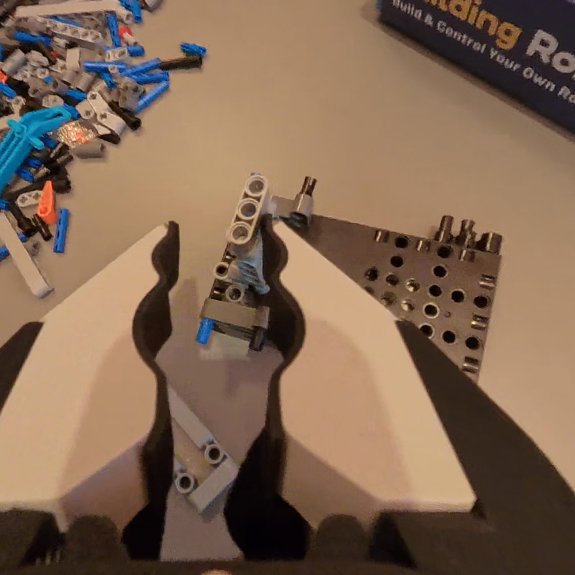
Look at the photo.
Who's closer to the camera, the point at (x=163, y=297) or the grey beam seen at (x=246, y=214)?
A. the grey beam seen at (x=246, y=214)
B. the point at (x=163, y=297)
B.
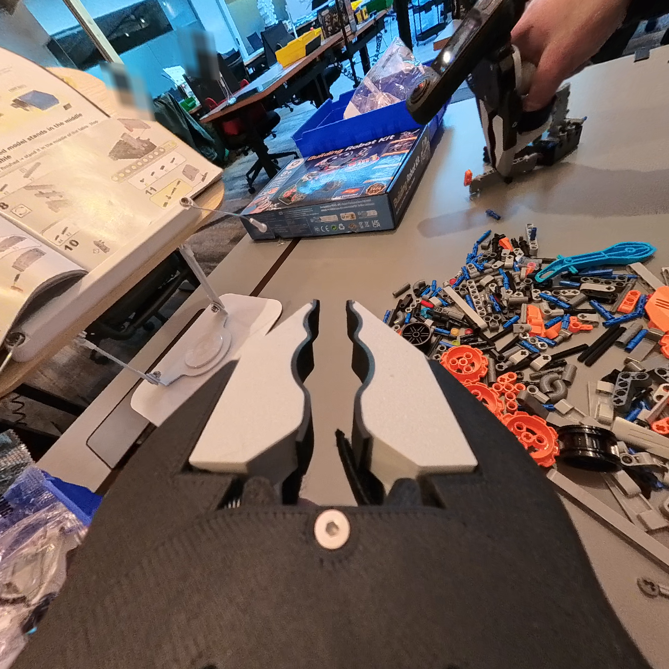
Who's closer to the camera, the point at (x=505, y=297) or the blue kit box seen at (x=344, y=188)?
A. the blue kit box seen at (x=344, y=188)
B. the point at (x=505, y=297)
B.
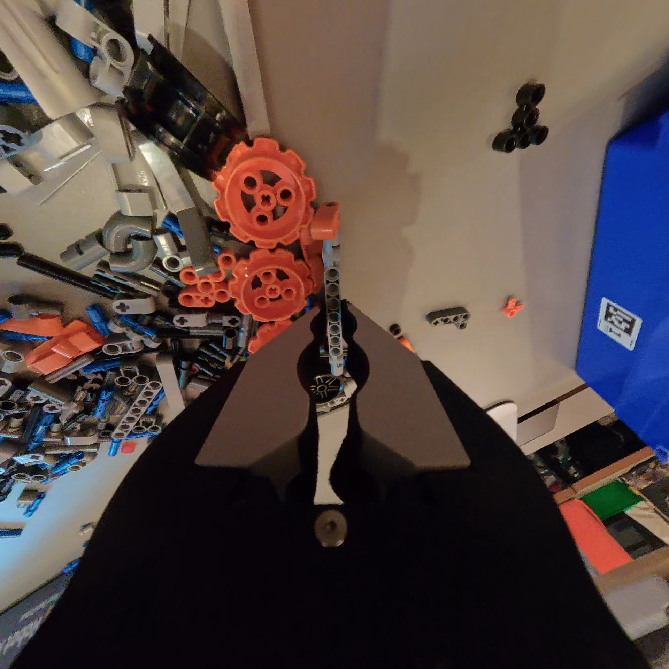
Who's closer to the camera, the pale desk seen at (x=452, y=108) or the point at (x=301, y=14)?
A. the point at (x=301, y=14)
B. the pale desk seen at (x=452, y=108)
A.
